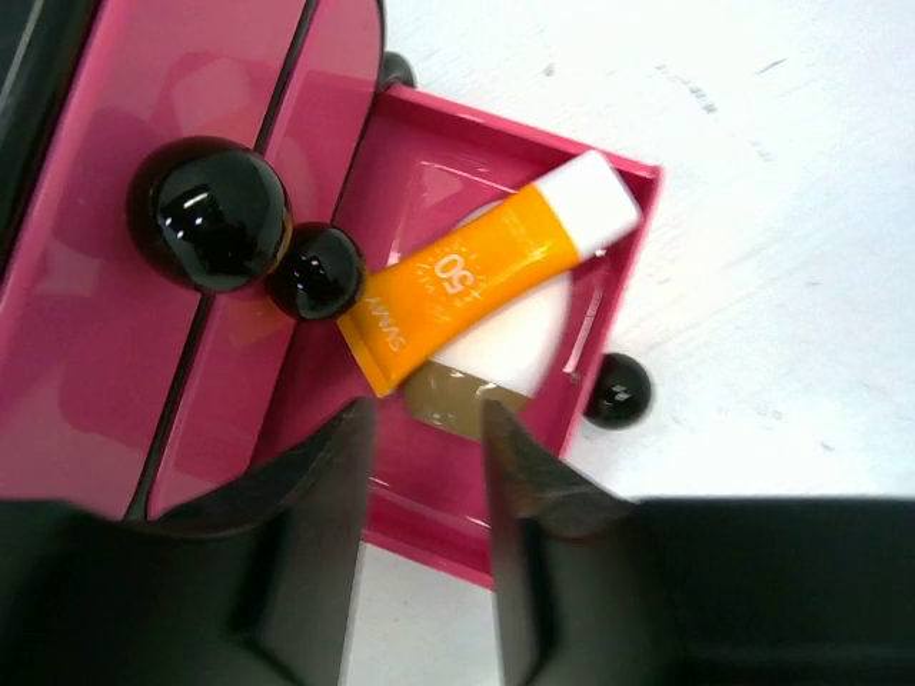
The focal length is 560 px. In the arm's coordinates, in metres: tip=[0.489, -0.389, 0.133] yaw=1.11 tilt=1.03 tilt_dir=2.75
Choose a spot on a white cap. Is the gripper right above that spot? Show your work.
White cap: at (588, 205)
Where the gripper would land: (455, 416)
Offset right in the picture ≈ 0.051 m
Offset up in the picture ≈ 0.075 m
Picture right, in the arm's axes = (cos(yaw), sin(yaw)) = (cos(1.11), sin(1.11)) = (0.445, 0.896)
Picture up, in the arm's axes = (-sin(yaw), cos(yaw)) = (-0.896, 0.445)
Move = offset right × picture right + offset up × picture up = 0.051 × (0.445, 0.896) + 0.075 × (-0.896, 0.445) = (-0.045, 0.079) m
New position = tip + move = (0.489, -0.389) + (-0.045, 0.079) = (0.444, -0.310) m
Distance to move = √((-0.045)² + 0.079²) = 0.091 m
Lined up (within 0.02 m)? 0.091 ≥ 0.02, so no
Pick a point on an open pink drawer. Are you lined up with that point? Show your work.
Open pink drawer: at (429, 515)
Where the gripper would land: (455, 416)
Offset right in the picture ≈ -0.014 m
Offset up in the picture ≈ -0.042 m
Picture right, in the arm's axes = (cos(yaw), sin(yaw)) = (cos(1.11), sin(1.11)) = (0.445, 0.896)
Picture up, in the arm's axes = (-sin(yaw), cos(yaw)) = (-0.896, 0.445)
Move = offset right × picture right + offset up × picture up = -0.014 × (0.445, 0.896) + (-0.042) × (-0.896, 0.445) = (0.031, -0.031) m
New position = tip + move = (0.489, -0.389) + (0.031, -0.031) = (0.520, -0.420) m
Distance to move = √(0.031² + (-0.031)²) = 0.044 m
Lined up (within 0.02 m)? 0.044 ≥ 0.02, so no
